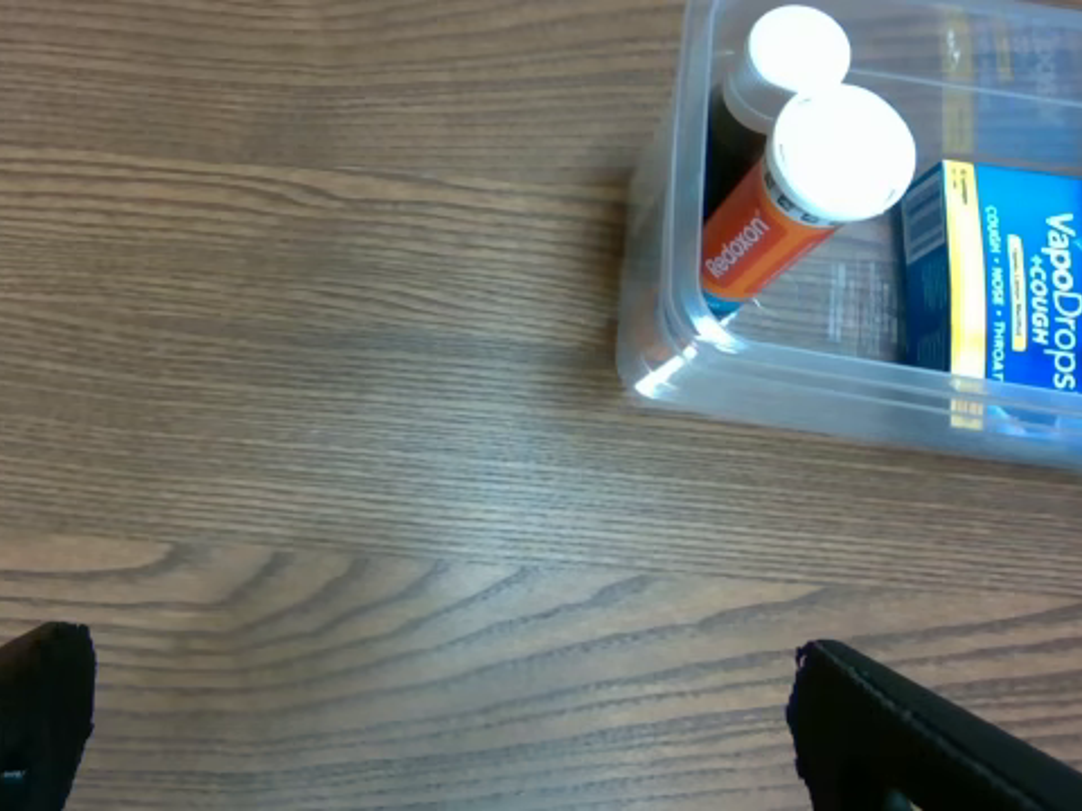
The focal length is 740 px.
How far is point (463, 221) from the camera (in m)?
0.31
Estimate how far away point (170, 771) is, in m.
0.26
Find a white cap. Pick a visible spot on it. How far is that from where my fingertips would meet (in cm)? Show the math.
Where the fingertips would meet: at (434, 667), depth ≈ 9.5 cm
White cap: at (839, 158), depth ≈ 17.1 cm
Forward = object depth − fingertip depth = 17.1 − 9.5 = 7.6 cm
Right of the fingertips ≈ 9.4 cm
Down from the fingertips ≈ -9.2 cm
Distance = √(forward² + right² + down²) = √(7.6² + 9.4² + (-9.2)²) = 15.2 cm
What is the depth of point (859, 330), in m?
0.31
